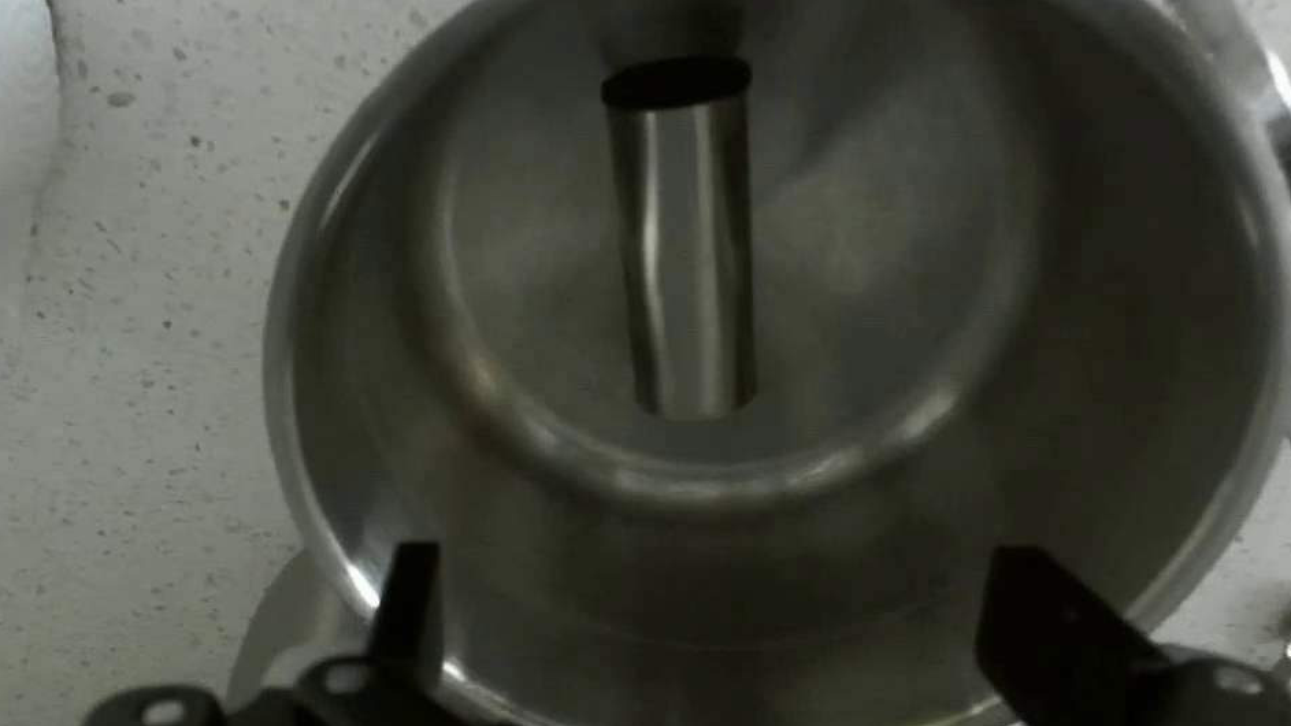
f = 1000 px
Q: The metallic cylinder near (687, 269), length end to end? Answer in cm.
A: Around 8.5 centimetres
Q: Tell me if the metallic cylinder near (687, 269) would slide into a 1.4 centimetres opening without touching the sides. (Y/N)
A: N
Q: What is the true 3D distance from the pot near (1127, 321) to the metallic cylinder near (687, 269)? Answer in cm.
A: Around 9.0 centimetres
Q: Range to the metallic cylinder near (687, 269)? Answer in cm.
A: Around 23.4 centimetres
